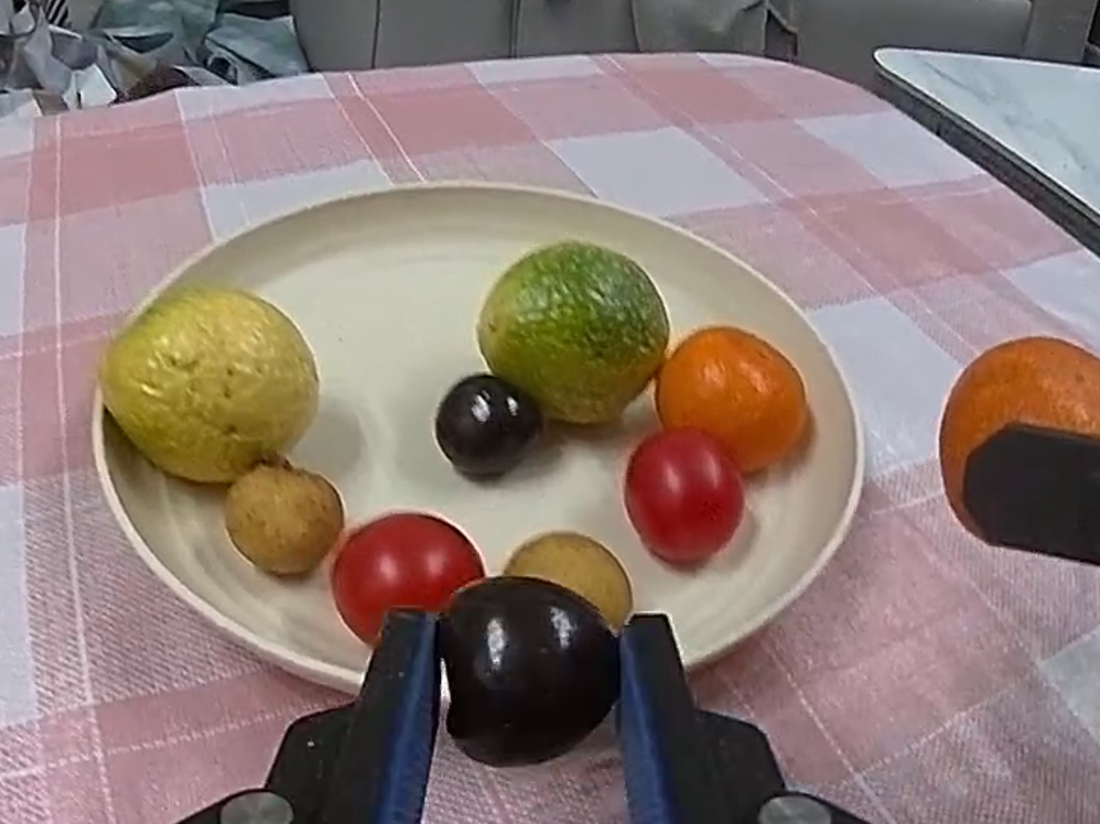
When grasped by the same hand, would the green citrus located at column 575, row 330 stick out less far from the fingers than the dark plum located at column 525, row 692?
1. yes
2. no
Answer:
2.
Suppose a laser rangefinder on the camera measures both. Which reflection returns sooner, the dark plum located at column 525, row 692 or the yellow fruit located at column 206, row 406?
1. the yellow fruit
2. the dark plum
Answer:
2.
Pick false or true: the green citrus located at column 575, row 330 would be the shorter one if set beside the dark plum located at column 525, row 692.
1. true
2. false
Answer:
2.
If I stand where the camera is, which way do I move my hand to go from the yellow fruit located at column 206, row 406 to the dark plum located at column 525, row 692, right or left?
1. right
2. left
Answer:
1.
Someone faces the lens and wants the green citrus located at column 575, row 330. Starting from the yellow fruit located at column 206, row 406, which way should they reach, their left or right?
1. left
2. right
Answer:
1.
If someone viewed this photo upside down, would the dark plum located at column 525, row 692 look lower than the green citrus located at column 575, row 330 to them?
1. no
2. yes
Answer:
1.
